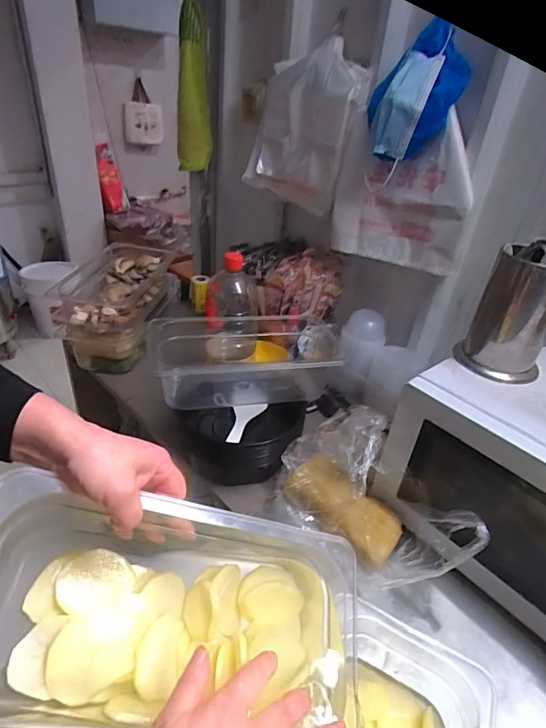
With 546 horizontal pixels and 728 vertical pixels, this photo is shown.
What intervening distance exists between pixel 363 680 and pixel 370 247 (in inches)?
29.62

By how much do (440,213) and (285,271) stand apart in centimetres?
34.8

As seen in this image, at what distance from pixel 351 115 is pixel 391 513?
0.803 m

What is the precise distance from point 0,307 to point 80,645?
7.383ft

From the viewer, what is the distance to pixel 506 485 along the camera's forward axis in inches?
26.61

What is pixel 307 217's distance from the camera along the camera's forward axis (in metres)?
1.073

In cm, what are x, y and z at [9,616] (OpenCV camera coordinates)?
(-21.8, 20.9, 35.1)

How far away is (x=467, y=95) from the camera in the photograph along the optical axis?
745mm

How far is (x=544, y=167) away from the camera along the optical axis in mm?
721

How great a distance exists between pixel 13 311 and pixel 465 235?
225.2 cm

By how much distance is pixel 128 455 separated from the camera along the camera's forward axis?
343mm

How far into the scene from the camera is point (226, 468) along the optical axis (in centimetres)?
70.1

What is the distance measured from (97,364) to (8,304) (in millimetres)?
1600

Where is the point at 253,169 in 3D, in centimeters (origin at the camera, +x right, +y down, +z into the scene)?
(-5.0, -50.0, 108.9)

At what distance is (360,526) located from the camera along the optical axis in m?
0.609

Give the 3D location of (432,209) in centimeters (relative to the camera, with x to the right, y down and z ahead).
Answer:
(30.7, -29.8, 81.6)

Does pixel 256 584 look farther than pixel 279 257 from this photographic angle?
No

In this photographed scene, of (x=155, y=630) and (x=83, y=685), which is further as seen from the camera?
(x=155, y=630)

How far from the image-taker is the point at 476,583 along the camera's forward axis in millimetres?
590

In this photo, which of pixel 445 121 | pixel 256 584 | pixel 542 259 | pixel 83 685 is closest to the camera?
pixel 83 685

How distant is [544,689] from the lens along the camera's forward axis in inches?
20.29

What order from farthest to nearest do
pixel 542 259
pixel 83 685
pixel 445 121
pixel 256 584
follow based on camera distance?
pixel 445 121
pixel 542 259
pixel 256 584
pixel 83 685

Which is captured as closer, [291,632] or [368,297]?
[291,632]
